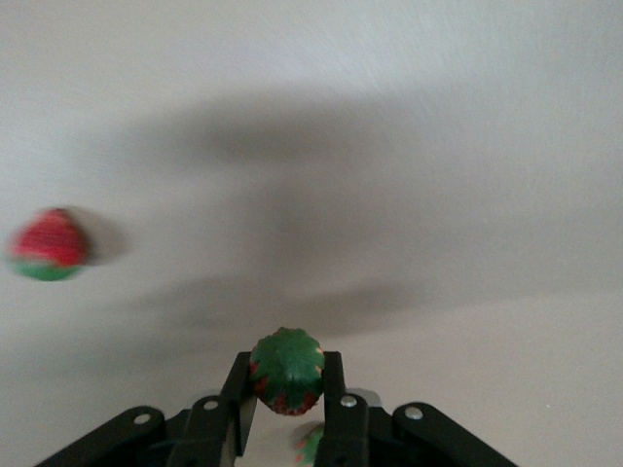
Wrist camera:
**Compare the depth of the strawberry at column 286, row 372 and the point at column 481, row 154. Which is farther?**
the point at column 481, row 154

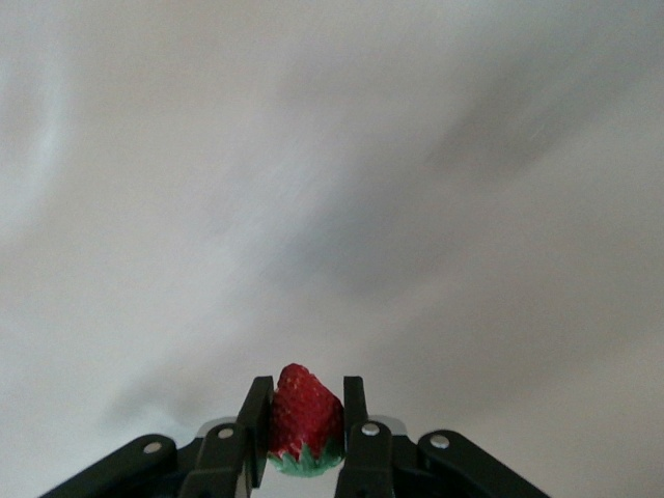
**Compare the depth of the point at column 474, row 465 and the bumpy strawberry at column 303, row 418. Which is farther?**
the bumpy strawberry at column 303, row 418

